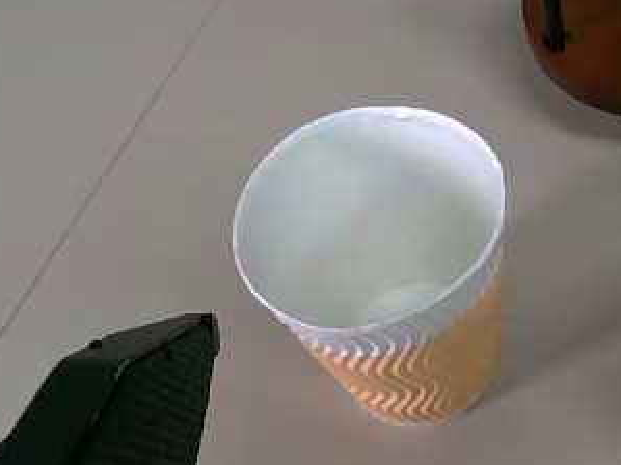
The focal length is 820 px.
At what distance from the camera does the point at 331,61 appear? Use millimeters. A rough figure will do.

373 millimeters

From the camera, how far is the point at 229,121? Use millimeters. A rough figure will do.

371 millimeters

Looking at this photo, is the point at 474,322 or the point at 235,88 farther from where the picture was taken?

the point at 235,88

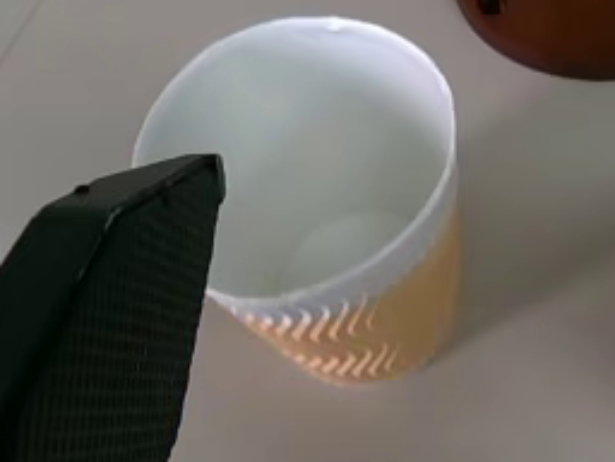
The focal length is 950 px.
At what distance from the camera does the point at 488,311 appear? Use millimeters. A rough figure will do.

273 millimeters

From the camera, how far is the point at 409,131? Use millimeters. A rough figure will do.

236 millimeters

Looking at this photo, is the point at 32,37 or the point at 111,448 farther from where the picture was taken?

the point at 32,37

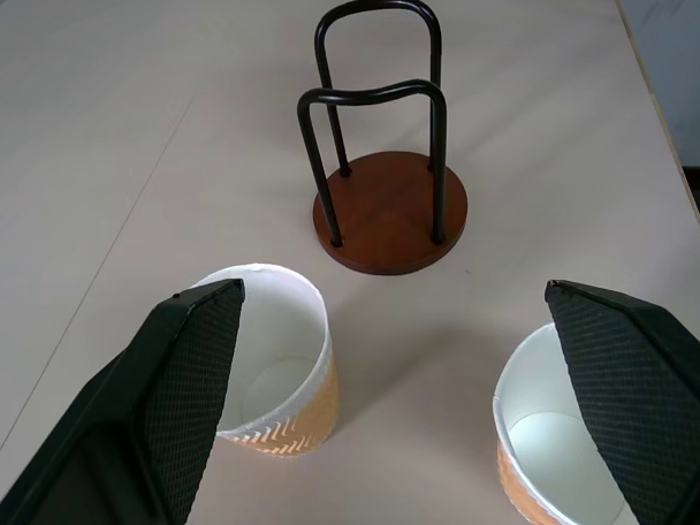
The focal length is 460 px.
At what distance from the camera does the point at 381,449 appear? Use millimeters. A rough figure will do.

231 millimeters

From the camera, how far is the point at 29,313? Use millimeters. A rough figure will do.

315 millimeters

Looking at this photo, is the point at 606,113 or the point at 624,333 farther from where the picture was taken?

the point at 606,113

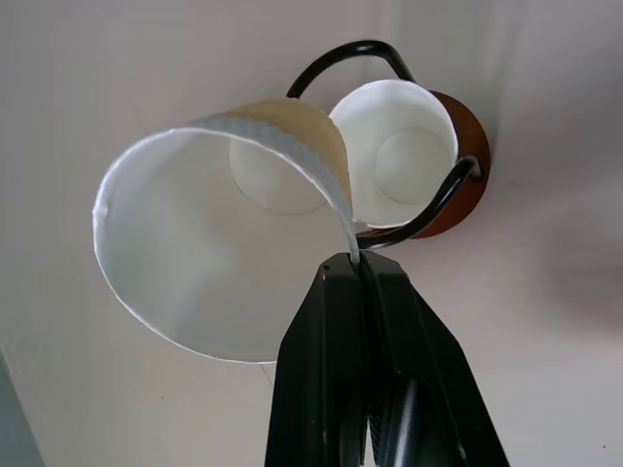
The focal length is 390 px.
At what distance from the camera does the point at 528,73 appear? Use millimeters. A rough figure will do.

242 millimeters

From the camera, how far is the point at 470,102? Use millimeters. A rough figure will do.

258 millimeters

Looking at this photo, is the point at 24,417 or the point at 600,450 farther from where the picture was taken?

the point at 24,417

